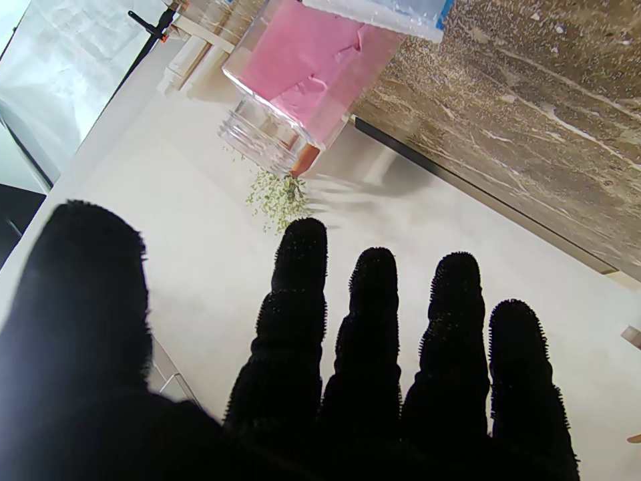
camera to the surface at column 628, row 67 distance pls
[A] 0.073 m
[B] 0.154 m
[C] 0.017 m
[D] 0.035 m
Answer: B
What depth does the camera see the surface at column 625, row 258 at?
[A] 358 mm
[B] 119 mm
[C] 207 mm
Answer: A
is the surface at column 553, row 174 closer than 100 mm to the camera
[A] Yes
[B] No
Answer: B
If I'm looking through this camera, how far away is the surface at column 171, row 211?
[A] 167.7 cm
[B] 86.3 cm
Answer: B
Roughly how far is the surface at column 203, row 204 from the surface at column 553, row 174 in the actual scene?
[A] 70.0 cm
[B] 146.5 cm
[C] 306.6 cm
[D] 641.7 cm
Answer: A
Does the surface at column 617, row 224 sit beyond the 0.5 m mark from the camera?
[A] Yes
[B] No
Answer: B
